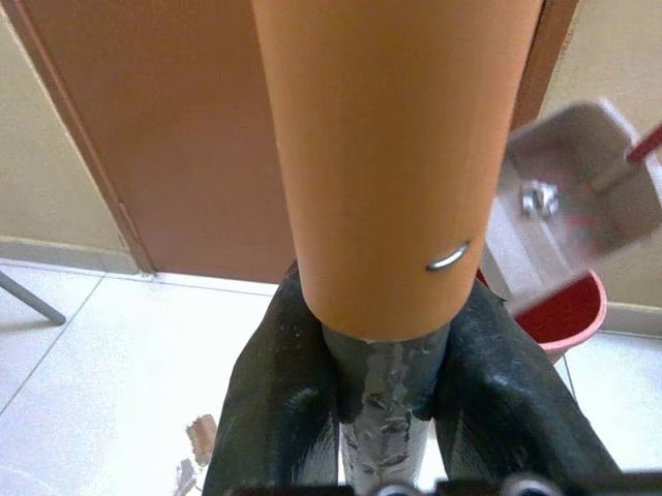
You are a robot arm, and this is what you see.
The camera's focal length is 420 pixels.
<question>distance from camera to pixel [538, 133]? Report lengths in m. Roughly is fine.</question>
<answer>0.64 metres</answer>
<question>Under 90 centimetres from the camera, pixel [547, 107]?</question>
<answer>yes</answer>
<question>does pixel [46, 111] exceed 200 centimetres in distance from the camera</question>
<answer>no</answer>
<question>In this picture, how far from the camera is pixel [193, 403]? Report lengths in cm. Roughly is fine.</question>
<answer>86 centimetres</answer>
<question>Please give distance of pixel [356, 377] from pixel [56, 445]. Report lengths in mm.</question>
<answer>992 millimetres</answer>
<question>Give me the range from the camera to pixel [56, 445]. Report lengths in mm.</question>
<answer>812 millimetres</answer>
